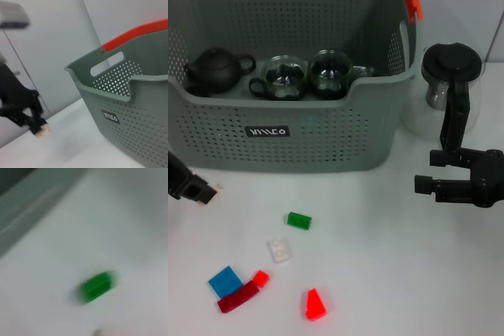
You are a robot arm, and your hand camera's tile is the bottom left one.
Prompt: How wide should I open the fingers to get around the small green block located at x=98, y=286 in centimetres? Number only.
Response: 1.7

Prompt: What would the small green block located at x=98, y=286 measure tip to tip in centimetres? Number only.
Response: 3.6

